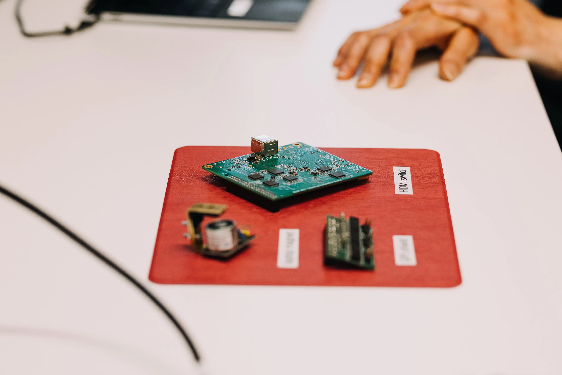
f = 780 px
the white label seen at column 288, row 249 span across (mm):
13
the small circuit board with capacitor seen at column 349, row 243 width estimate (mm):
34
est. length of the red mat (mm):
184
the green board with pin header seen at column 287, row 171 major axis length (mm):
110
